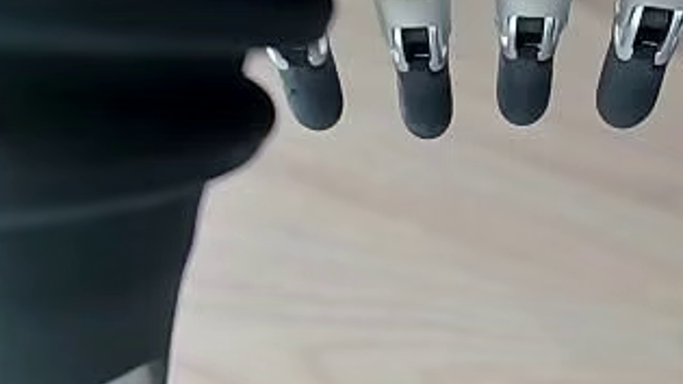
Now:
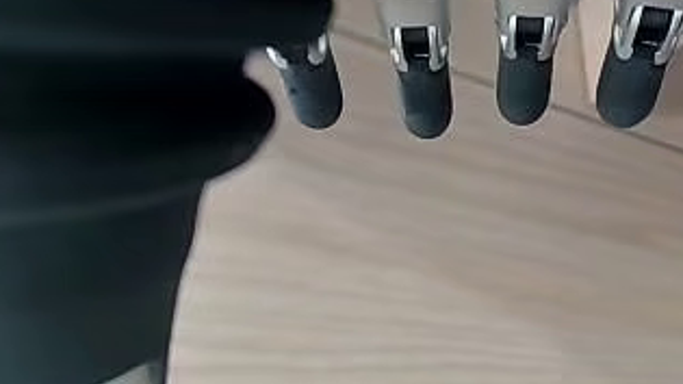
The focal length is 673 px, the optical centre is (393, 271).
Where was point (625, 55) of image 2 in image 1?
on the gripper
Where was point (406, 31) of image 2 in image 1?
on the gripper
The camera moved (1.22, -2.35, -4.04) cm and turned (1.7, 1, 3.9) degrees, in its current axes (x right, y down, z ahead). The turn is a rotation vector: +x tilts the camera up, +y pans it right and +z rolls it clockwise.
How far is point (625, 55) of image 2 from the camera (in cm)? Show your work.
Same point in image 1: it moves with the camera, so can't triangulate
Depth by eye ≈ 14.9 cm
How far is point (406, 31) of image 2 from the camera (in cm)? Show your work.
Same point in image 1: it moves with the camera, so can't triangulate
Depth by eye ≈ 14.3 cm
